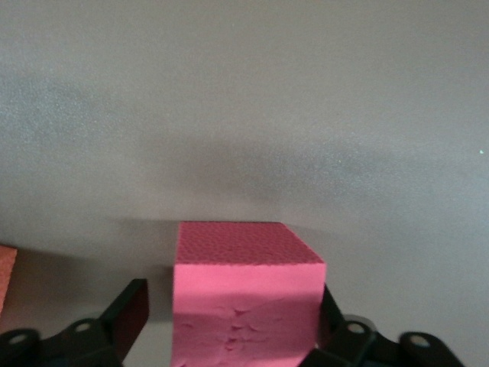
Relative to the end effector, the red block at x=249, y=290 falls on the right.
